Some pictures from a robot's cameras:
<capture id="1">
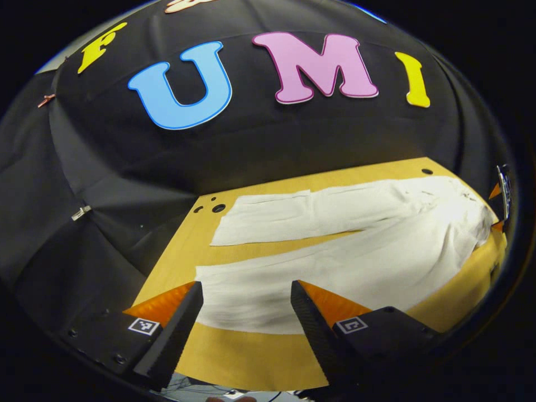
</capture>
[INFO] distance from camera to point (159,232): 61.3 centimeters
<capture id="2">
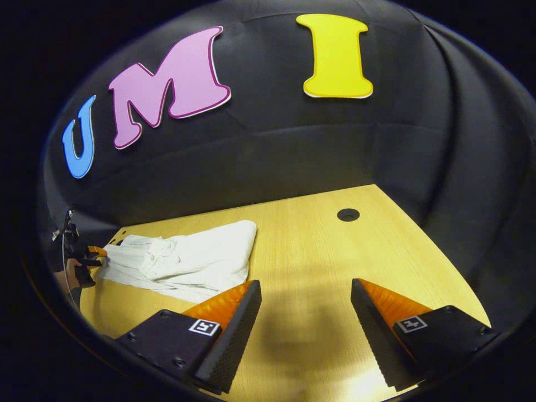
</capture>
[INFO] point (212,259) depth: 32.5 centimeters
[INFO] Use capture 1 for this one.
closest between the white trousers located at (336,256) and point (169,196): The white trousers located at (336,256)
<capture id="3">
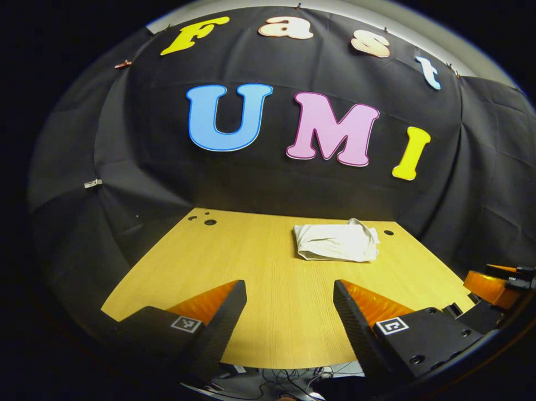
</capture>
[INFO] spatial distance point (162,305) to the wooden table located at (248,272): 27.7 centimeters
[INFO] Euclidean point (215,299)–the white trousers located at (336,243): 51.6 centimeters
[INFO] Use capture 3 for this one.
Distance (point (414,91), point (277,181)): 78.1 centimeters
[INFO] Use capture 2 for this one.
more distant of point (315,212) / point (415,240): Point (315,212)
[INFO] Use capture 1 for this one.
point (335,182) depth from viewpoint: 52.1 centimeters
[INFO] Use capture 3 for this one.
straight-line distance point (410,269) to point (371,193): 41.1 centimeters
